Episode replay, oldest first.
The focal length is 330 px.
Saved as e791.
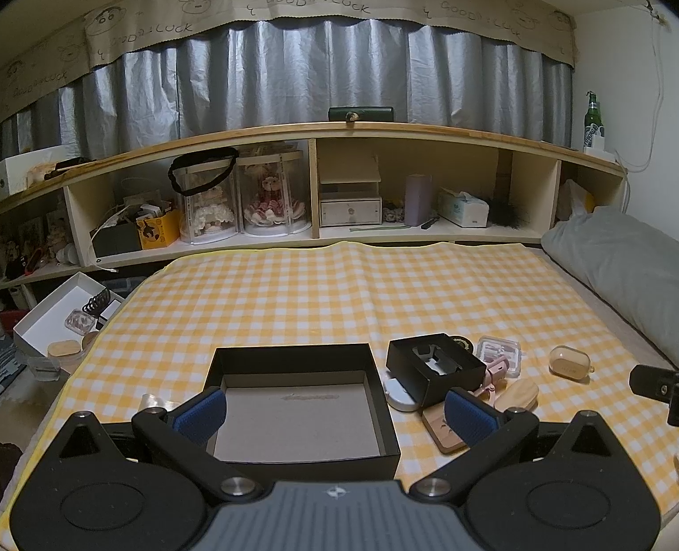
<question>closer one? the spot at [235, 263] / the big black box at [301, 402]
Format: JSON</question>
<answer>{"estimate": "big black box at [301, 402]"}</answer>
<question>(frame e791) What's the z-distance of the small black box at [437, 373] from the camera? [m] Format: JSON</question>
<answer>{"estimate_m": 0.381}</answer>
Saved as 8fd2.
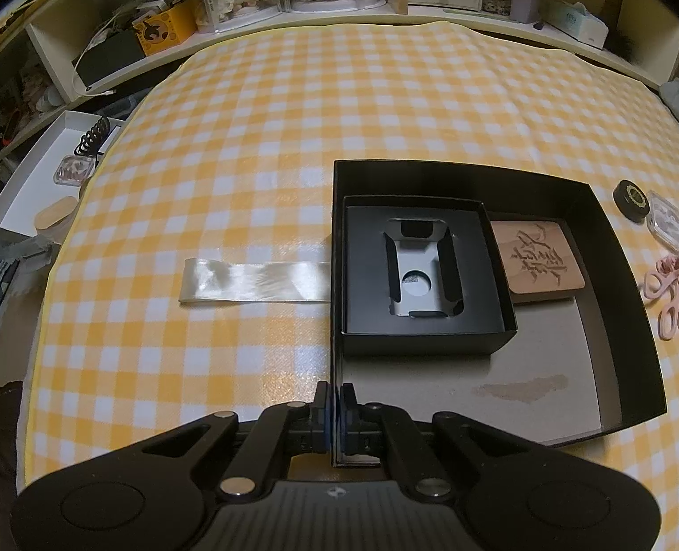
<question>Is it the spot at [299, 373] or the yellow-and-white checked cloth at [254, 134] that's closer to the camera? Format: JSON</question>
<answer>{"estimate": "spot at [299, 373]"}</answer>
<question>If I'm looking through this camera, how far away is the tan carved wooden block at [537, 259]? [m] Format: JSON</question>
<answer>{"estimate_m": 0.213}</answer>
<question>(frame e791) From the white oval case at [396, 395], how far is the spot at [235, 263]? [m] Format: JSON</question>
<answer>{"estimate_m": 0.489}</answer>
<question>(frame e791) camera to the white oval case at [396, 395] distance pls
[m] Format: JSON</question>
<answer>{"estimate_m": 0.399}</answer>
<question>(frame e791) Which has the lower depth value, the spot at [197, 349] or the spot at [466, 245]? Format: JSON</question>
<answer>{"estimate": "spot at [197, 349]"}</answer>
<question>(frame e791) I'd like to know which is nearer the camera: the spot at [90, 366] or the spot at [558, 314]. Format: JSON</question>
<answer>{"estimate": "spot at [90, 366]"}</answer>
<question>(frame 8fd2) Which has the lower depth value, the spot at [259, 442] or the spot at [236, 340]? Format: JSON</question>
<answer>{"estimate": "spot at [259, 442]"}</answer>
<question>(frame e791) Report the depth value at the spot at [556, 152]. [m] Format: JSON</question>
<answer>{"estimate_m": 0.740}</answer>
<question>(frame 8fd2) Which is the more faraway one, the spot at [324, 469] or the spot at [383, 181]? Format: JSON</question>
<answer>{"estimate": "spot at [383, 181]"}</answer>
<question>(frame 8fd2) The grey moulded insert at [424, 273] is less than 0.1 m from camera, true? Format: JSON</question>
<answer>{"estimate": false}</answer>
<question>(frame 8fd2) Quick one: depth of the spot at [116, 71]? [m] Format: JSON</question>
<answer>{"estimate_m": 0.488}</answer>
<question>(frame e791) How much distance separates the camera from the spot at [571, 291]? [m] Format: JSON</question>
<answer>{"estimate_m": 0.633}</answer>
